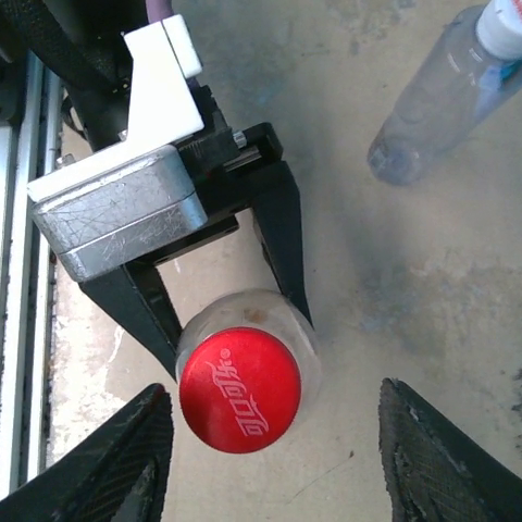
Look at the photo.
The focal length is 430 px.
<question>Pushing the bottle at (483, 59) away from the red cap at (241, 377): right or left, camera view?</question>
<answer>right</answer>
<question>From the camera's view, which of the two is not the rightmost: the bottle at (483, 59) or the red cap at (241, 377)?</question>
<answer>the red cap</answer>
